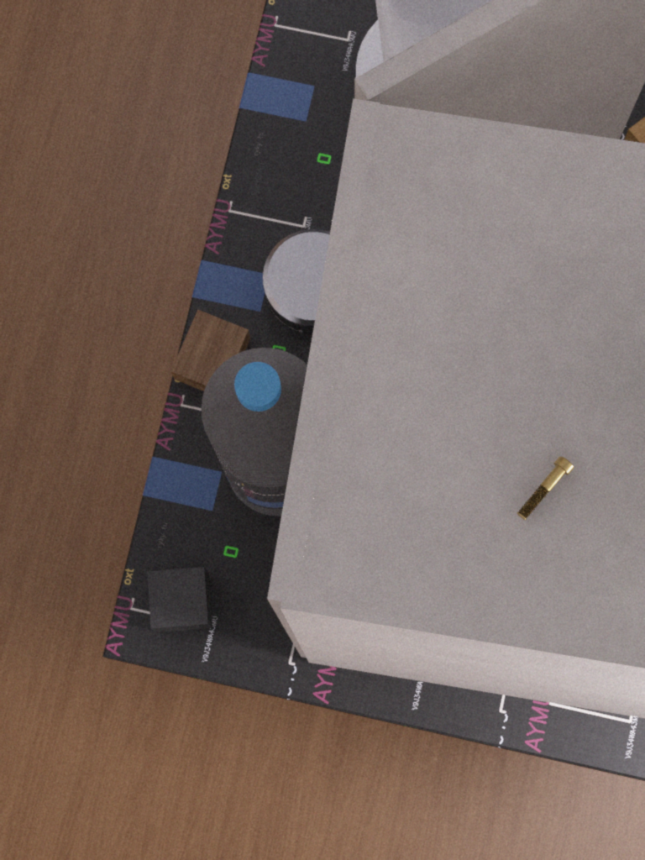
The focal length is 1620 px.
is the bottle located at (255, 422) more distant from the lens than the bolt located at (546, 486)
Return a boolean.
true

Camera distance of point (302, 355) in metres?
1.39

Relative to the camera, is the block located at (207, 348) nearer than point (543, 462)? Return a boolean.
false

From the bottle located at (255, 422), how far is point (248, 647) in metres?
0.31

